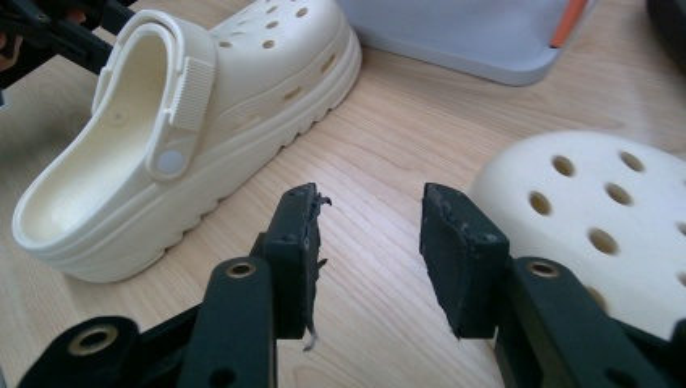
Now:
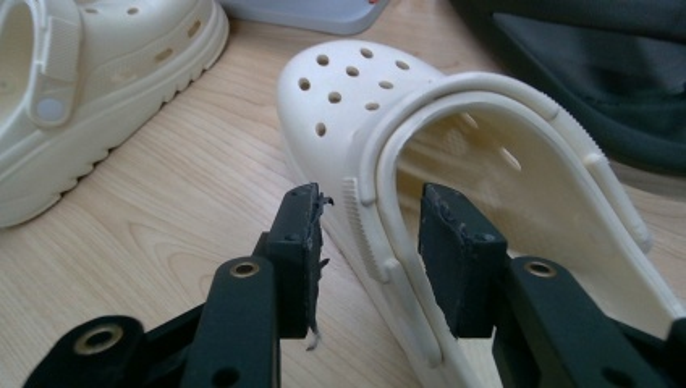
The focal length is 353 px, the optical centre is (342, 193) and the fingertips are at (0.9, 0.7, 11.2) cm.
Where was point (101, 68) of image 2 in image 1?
[227, 112]
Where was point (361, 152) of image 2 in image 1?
out of view
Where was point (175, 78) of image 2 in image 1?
[299, 120]
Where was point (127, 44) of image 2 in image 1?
[258, 84]
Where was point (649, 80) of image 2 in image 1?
out of view
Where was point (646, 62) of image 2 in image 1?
out of view
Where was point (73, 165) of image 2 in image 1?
[182, 219]
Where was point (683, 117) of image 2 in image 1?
out of view
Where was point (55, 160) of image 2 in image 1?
[166, 215]
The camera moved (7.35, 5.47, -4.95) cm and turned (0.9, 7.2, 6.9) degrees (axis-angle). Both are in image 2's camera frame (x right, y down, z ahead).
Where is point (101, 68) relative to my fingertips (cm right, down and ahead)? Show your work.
In image 1: (227, 112)
Lens distortion: small
Corrected for the turn = (227, 112) rotated by (-0.9, -7.2, -6.9) degrees = (167, 132)
Parallax in x = 167 - 101 = 66 px
Pixels from centre = 167 - 342 = -175 px
Depth = (focal length * move right - pixels from centre * move ahead) / parallax = (353 * 7.35 - (-175) * (-4.95)) / 66 = (2594.55 - 866.25) / 66 = 1728.3 / 66 = 26.2 cm
Right of the camera ~ -18.1 cm
Down from the camera ~ -9.4 cm
Offset = (right, down, depth) - fingertips = (-18.1, -9.4, 26.2) - (0.9, 0.7, 11.2) = (-19.0, -10.1, 15.0) cm
Is that point where the fingertips would close? no
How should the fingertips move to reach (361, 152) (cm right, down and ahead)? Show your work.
In image 1: out of view, so can't triangulate
Estimated depth ~ 10.1 cm
Right of the camera = (x - centre x) * depth / focal length = (361 - 342) * 10.1 / 353 = 0.5 cm
Down from the camera = (y - centre y) * depth / focal length = (152 - 193) * 10.1 / 353 = -1.2 cm
Offset = (right, down, depth) - fingertips = (0.5, -1.2, 10.1) - (0.9, 0.7, 11.2) = (-0.4, -1.9, -1.1) cm
Is that point where the fingertips would close? no
